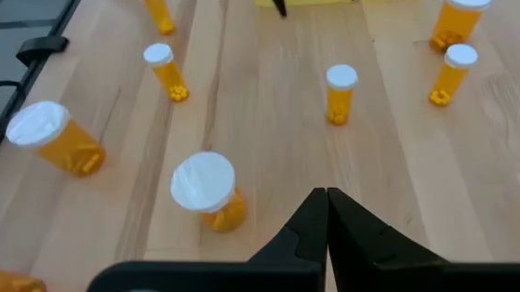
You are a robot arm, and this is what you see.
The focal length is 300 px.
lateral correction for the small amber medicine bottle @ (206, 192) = left
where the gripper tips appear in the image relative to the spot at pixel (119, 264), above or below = above
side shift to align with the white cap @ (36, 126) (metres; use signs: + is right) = -0.223
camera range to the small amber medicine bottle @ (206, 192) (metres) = 0.204
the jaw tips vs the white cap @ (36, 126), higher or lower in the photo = lower
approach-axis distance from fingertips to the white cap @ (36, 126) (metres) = 0.137
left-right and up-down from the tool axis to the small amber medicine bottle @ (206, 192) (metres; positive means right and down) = -0.072, 0.046
